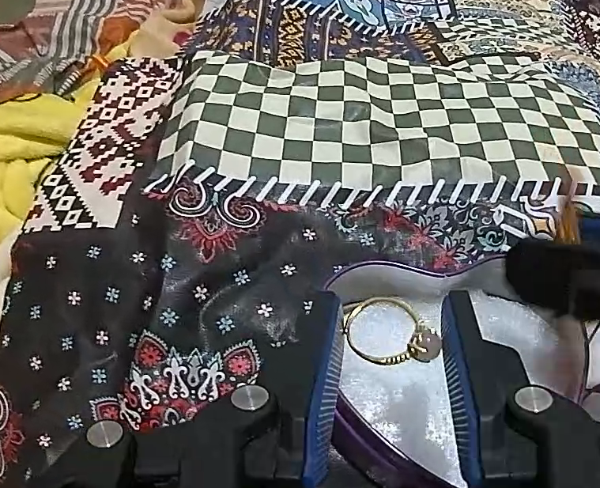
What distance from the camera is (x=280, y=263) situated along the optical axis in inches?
8.09

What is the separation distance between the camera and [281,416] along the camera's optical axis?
0.266 ft

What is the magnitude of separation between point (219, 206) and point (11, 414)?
0.454 feet

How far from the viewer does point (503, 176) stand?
0.709ft

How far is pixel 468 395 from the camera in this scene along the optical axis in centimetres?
8.2

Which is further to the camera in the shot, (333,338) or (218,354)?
(218,354)

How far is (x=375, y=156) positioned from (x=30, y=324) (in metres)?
0.19

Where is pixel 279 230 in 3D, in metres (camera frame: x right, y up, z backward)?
(-0.009, 0.006, -0.215)

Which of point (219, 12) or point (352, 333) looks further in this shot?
point (219, 12)

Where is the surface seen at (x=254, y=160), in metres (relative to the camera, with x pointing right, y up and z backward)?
(-0.023, 0.040, -0.233)

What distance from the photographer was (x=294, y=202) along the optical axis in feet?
0.74

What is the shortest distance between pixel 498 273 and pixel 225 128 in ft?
0.48

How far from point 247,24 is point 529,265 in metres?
0.36

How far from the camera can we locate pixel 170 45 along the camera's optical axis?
0.44 m

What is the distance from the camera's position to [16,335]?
196 millimetres

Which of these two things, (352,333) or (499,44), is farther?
(499,44)

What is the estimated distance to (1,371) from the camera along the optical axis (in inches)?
7.53
